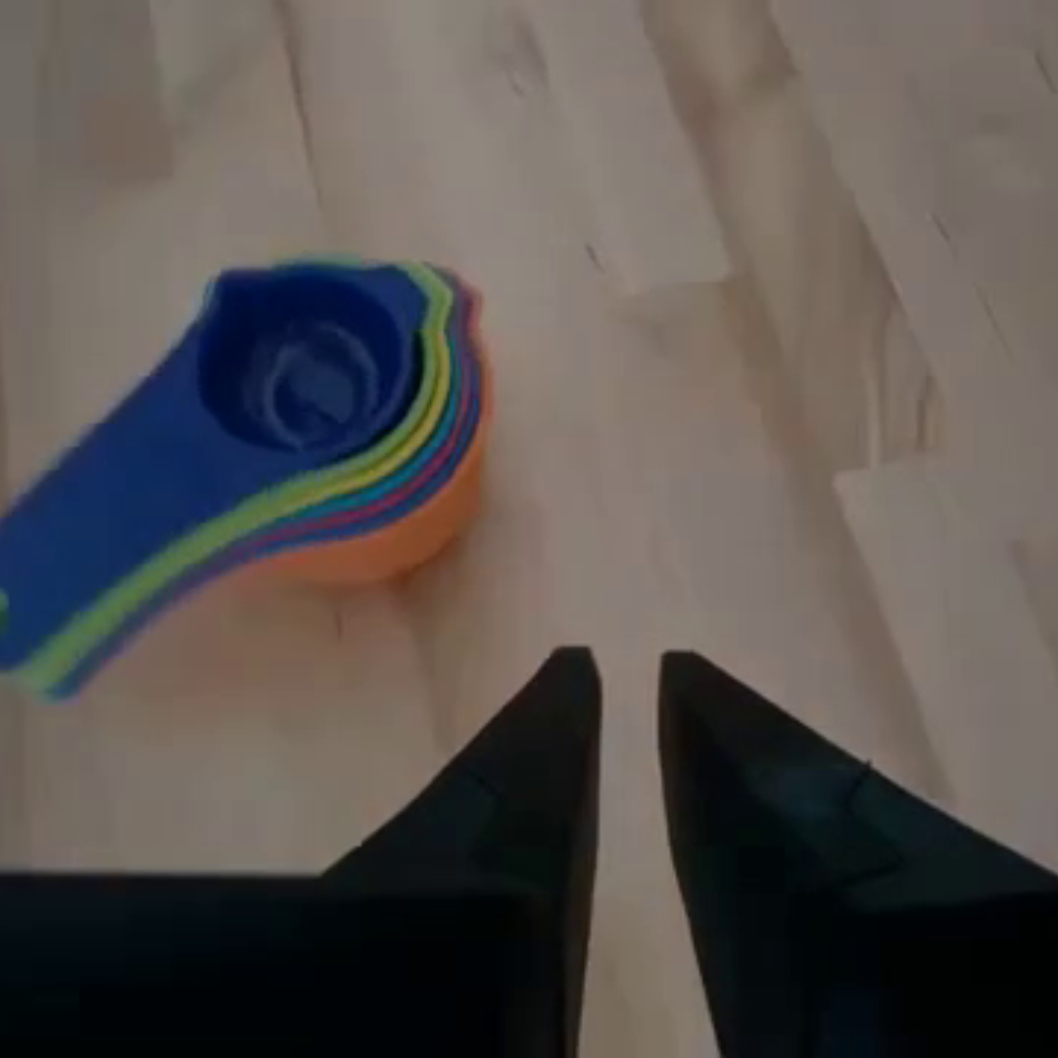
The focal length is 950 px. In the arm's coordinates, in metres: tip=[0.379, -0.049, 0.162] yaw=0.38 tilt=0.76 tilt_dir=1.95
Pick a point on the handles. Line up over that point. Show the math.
Handles: pixel (95, 559)
Spot straight below the gripper: (595, 847)
Gap right in the picture ≈ -0.115 m
Gap up in the picture ≈ 0.055 m
Picture right, in the arm's axes = (cos(yaw), sin(yaw)) = (cos(0.38), sin(0.38)) = (0.929, 0.371)
Picture up, in the arm's axes = (-sin(yaw), cos(yaw)) = (-0.371, 0.929)
Move = gap right * picture right + gap up * picture up = -0.115 * (0.929, 0.371) + 0.055 * (-0.371, 0.929) = (-0.127, 0.008) m
New position = tip + move = (0.379, -0.049) + (-0.127, 0.008) = (0.252, -0.041) m
Distance to move = sqrt((-0.127)^2 + 0.008^2) = 0.127 m
Lined up to begin with (within 0.02 m)? 0.127 >= 0.02, so no
